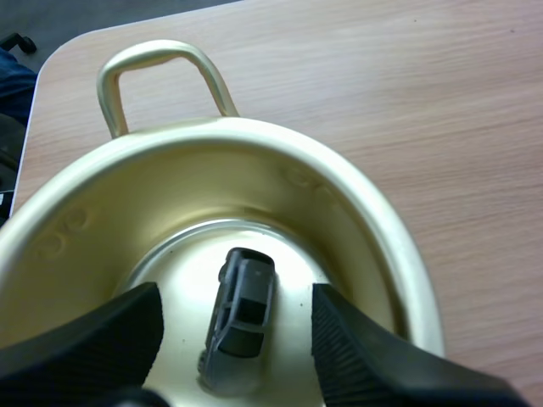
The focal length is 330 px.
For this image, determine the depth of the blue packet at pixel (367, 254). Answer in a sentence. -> The camera can't see the blue packet from here.
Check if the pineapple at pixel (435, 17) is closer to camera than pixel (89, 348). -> This photo doesn't show any pineapple.
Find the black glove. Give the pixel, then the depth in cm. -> There isn't a black glove in this view.
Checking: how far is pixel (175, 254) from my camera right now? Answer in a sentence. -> I'd estimate 18.9 cm.
